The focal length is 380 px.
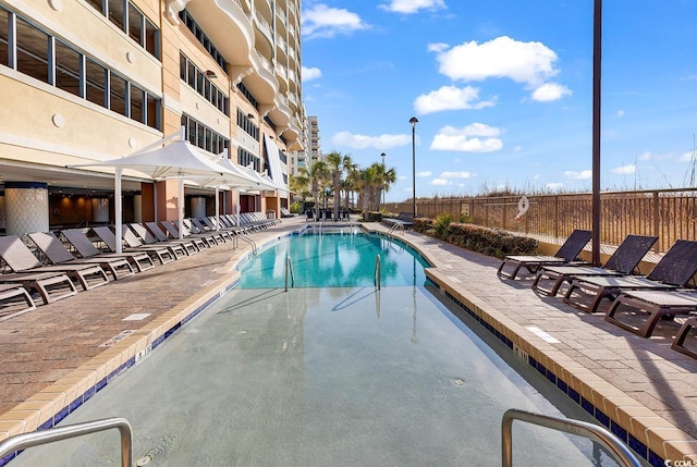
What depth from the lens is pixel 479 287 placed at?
7453mm

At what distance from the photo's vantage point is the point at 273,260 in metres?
12.8

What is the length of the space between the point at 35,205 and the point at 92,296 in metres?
6.01

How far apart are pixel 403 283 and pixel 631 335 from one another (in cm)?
496

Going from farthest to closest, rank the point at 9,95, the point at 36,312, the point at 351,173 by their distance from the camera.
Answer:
1. the point at 351,173
2. the point at 9,95
3. the point at 36,312

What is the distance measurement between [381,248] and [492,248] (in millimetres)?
4943

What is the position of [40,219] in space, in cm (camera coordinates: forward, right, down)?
(1056, -848, -39)

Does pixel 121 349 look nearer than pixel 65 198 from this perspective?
Yes

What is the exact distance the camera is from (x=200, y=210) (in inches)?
1099

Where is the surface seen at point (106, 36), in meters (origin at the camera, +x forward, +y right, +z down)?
(11.20, -7.08, -5.76)

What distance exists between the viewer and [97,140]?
35.7ft

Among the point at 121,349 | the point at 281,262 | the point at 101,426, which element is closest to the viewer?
the point at 101,426

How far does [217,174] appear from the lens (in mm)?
10500

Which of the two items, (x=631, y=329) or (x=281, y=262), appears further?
(x=281, y=262)

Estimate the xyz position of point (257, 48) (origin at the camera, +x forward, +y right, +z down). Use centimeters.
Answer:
(3169, -752, -1532)

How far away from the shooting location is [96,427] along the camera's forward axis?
6.40 feet

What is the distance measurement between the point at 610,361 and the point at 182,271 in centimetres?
850

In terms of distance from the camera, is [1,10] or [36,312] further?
[1,10]

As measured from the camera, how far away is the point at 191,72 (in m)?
17.6

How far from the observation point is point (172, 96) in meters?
15.3

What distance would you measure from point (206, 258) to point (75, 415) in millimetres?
8257

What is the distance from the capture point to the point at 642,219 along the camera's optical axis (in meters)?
8.10

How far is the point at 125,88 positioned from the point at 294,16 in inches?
1391
